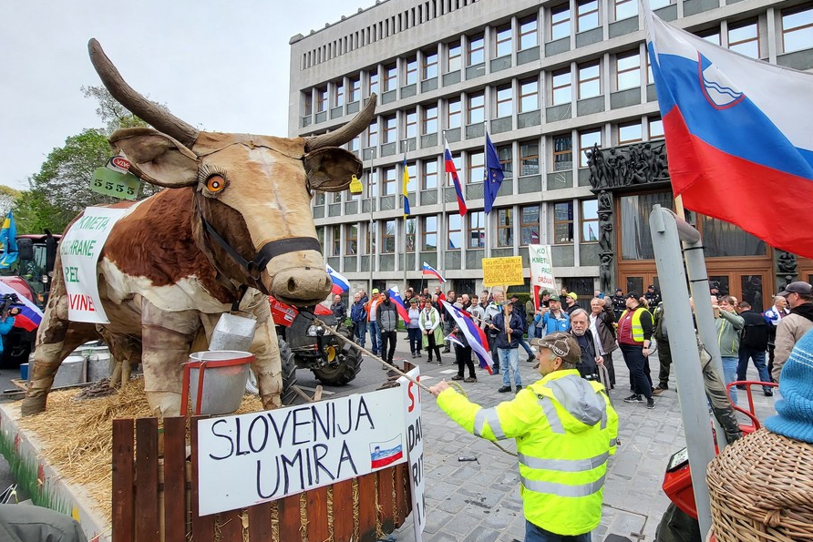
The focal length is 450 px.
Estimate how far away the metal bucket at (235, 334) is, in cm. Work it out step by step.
Edge pixels: (212, 332), (255, 332)
Real span ≈ 24.5 cm
Span in the image = 255 − 212 = 43 px
Depth = focal length × real span ÷ span in the image = 450 × 24.5 ÷ 43 = 256.4 cm
